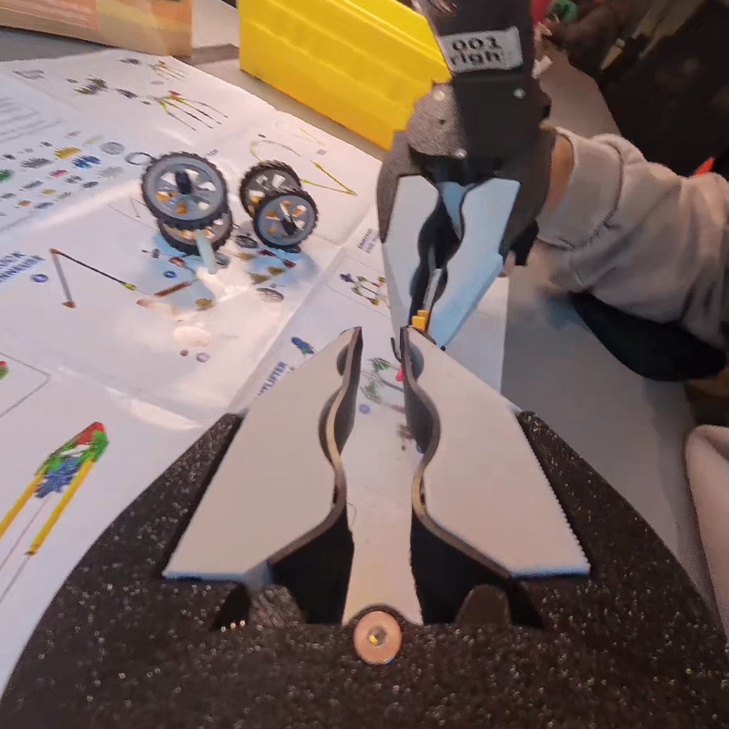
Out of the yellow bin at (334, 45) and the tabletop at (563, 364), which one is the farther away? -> The yellow bin
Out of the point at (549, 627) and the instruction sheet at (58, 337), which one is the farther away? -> The instruction sheet at (58, 337)
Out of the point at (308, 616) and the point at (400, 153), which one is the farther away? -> The point at (400, 153)
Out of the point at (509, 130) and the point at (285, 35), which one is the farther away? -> The point at (285, 35)
